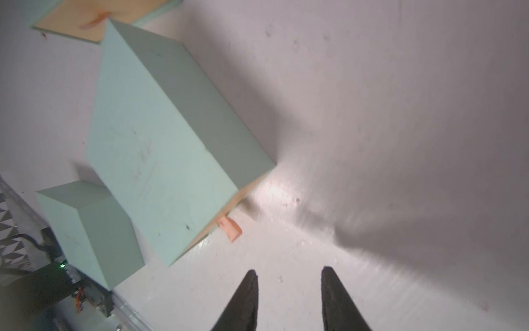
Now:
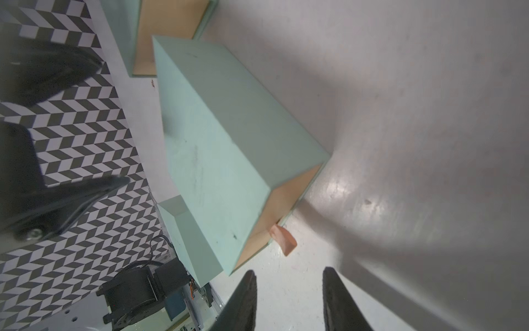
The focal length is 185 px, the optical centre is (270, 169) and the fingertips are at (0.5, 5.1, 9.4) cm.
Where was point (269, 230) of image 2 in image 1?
[218, 221]
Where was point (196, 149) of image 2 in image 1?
[149, 143]
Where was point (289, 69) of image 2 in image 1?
[251, 94]
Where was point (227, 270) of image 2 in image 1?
[167, 261]
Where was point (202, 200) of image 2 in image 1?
[145, 193]
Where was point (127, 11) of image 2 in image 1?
out of view
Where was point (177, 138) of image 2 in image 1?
[118, 126]
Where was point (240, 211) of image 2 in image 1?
[203, 205]
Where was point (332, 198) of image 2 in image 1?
[273, 196]
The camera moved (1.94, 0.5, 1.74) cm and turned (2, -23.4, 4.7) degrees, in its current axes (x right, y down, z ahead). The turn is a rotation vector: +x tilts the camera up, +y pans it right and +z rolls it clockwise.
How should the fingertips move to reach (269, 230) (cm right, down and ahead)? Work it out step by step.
Same point in image 1: (218, 221)
Lens distortion: small
Without the rotation = (218, 221) rotated by (-2, 23.4, -4.7) degrees = (299, 228)
Disparity in x = 299 - 269 = 30 px
Pixels from centre = 299 - 270 = 29 px
Depth = (focal length × move right - pixels from centre × move ahead) / disparity = (185 × 1.94 - 29 × 1.74) / 30 = (358.9 - 50.46) / 30 = 308.44 / 30 = 10.3 cm
Right of the camera ≈ 0.0 cm
Down from the camera ≈ 3.1 cm
From the fingertips = (right, down, depth) - fingertips = (0.0, 3.1, 10.3) - (0.5, 5.1, 9.4) = (-0.5, -2.0, 0.9) cm
Would the fingertips close on that exact spot? no
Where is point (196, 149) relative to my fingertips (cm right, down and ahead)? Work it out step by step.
Same point in image 1: (149, 143)
Lens distortion: small
Without the rotation = (149, 143) rotated by (-2, 23.4, -4.7) degrees = (237, 159)
Disparity in x = 237 - 196 = 41 px
Pixels from centre = 237 - 270 = -33 px
Depth = (focal length × move right - pixels from centre × move ahead) / disparity = (185 × 1.94 - (-33) × 1.74) / 41 = (358.9 - (-57.42)) / 41 = 416.32 / 41 = 10.2 cm
Right of the camera = (x - centre x) × depth / focal length = (196 - 270) × 10.2 / 185 = -4.1 cm
Down from the camera = (y - centre y) × depth / focal length = (149 - 169) × 10.2 / 185 = -1.1 cm
From the fingertips = (right, down, depth) - fingertips = (-4.1, -1.1, 10.2) - (0.5, 5.1, 9.4) = (-4.6, -6.2, 0.8) cm
Would the fingertips close on that exact spot? no
